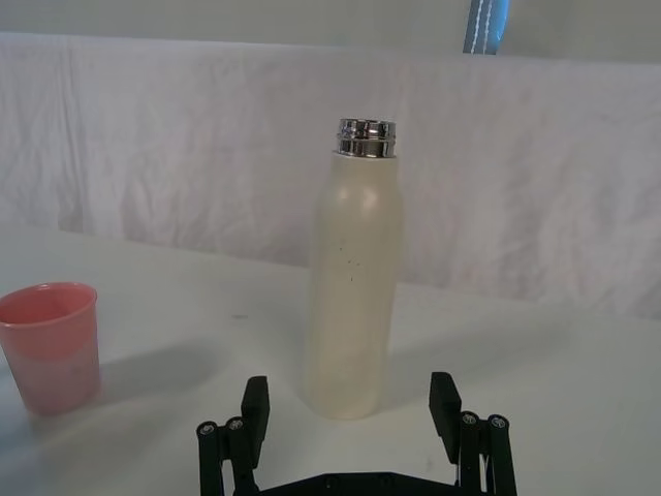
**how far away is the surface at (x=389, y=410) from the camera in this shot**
33.5 cm

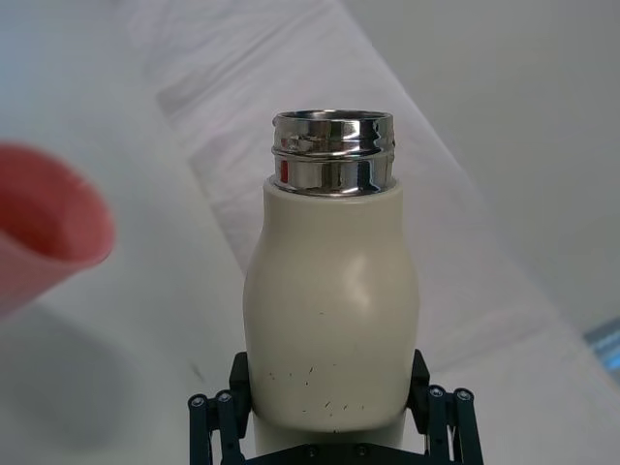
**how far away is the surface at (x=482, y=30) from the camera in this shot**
70.7 cm

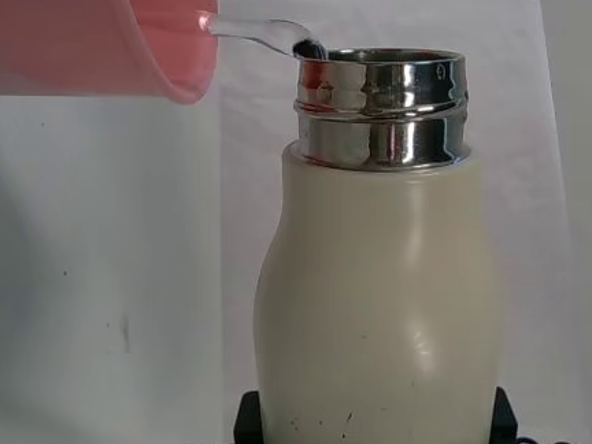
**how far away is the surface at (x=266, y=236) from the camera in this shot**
50.9 cm

